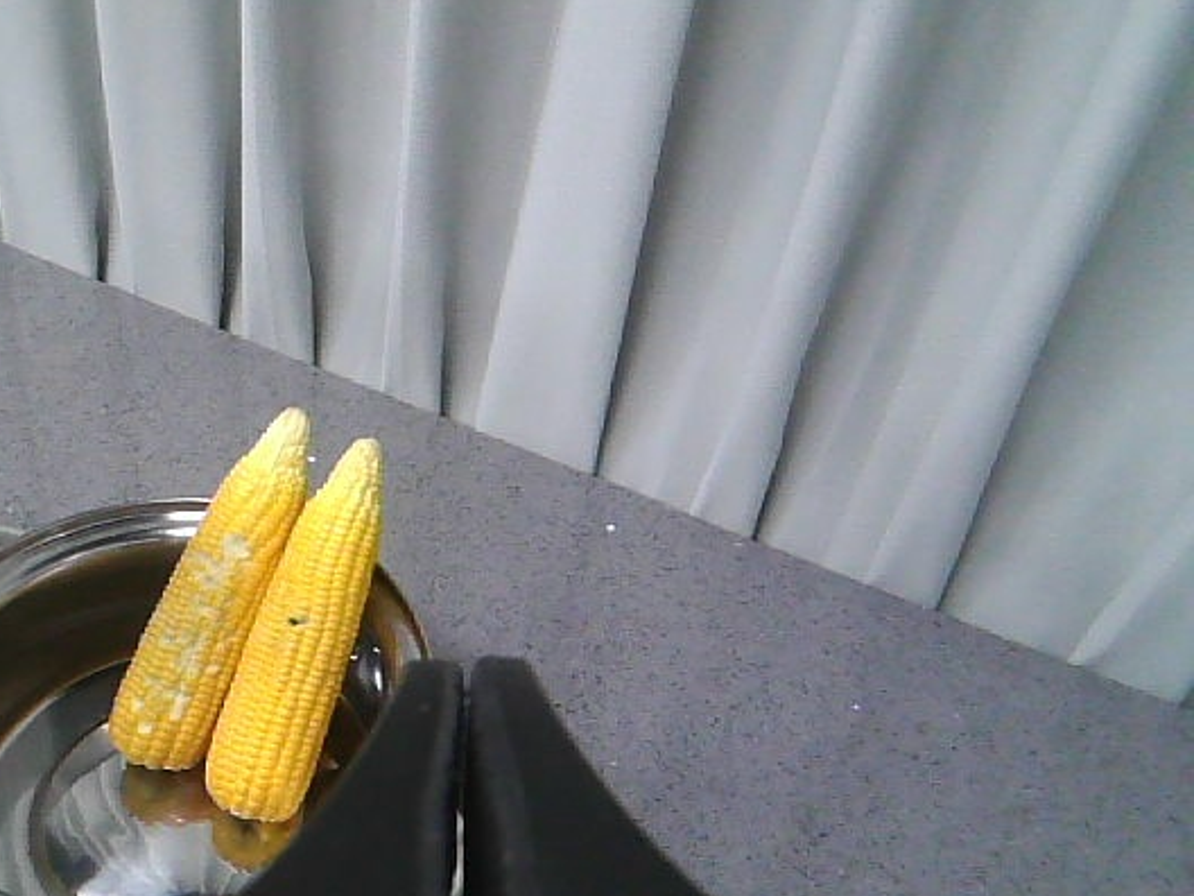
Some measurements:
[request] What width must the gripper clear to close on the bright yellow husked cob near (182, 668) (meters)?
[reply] 0.044 m
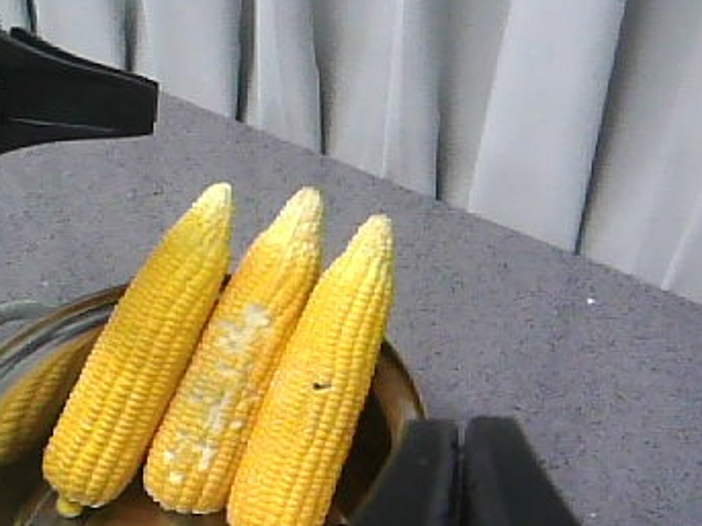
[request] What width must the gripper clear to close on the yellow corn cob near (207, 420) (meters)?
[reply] 0.041 m
